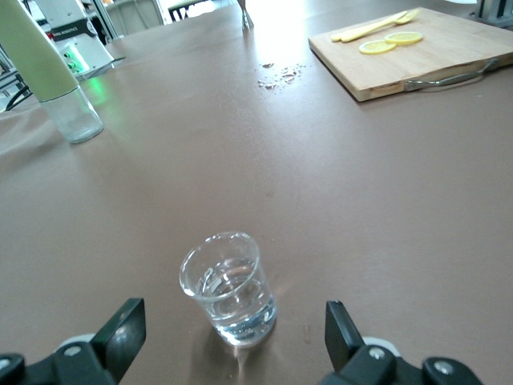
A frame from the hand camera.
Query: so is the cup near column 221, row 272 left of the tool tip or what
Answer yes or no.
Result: yes
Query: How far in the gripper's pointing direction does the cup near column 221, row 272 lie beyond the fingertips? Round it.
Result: 5 centimeters
